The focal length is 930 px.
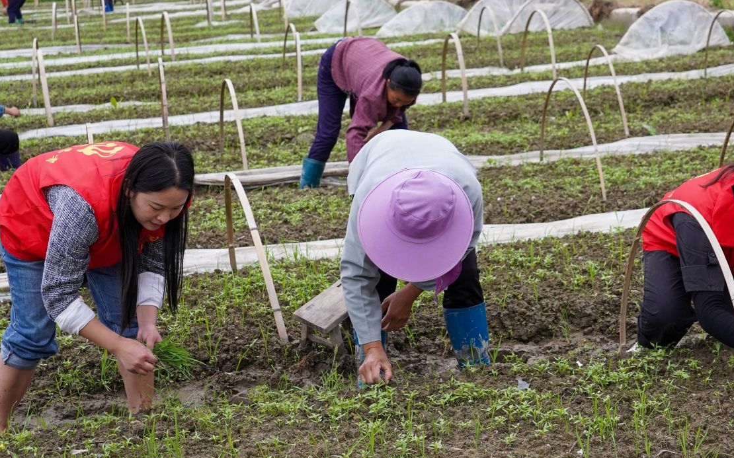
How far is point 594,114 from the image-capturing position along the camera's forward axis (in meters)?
8.08

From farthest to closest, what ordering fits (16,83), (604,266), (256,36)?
1. (256,36)
2. (16,83)
3. (604,266)

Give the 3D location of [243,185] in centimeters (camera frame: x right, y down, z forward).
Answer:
(-88, -31, 665)

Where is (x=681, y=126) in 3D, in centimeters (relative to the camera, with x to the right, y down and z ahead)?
(245, -80, 723)

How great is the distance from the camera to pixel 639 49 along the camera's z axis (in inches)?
426

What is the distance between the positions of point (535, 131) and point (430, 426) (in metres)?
4.63

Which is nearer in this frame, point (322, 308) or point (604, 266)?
point (322, 308)

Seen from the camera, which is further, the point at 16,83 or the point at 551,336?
the point at 16,83

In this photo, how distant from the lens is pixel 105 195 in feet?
9.54

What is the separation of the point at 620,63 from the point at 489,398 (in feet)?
25.4

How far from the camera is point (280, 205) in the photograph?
586cm

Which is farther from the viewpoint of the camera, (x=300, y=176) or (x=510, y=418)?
(x=300, y=176)

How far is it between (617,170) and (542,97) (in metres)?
2.62

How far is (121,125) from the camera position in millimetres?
8596

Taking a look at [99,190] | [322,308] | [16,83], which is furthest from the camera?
[16,83]

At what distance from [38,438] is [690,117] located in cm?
590

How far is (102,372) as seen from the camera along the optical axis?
154 inches

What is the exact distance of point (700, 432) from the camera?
9.77ft

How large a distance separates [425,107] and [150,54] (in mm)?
5546

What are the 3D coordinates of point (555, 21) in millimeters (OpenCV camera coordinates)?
(2748, -3032, 13584)

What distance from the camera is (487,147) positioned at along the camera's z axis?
701 centimetres

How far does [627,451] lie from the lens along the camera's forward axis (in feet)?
9.61

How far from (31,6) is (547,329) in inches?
762
